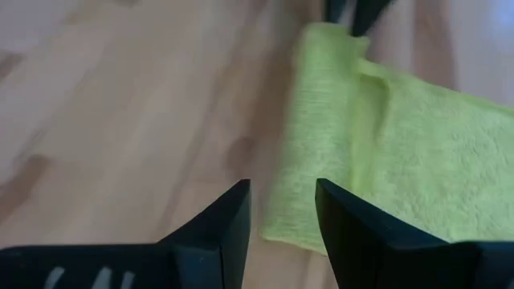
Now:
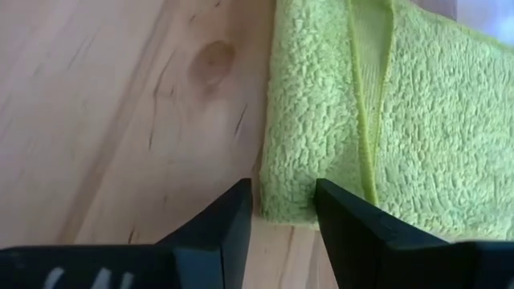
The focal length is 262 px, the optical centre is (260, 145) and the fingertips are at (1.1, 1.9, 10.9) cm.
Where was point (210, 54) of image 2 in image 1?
[237, 148]
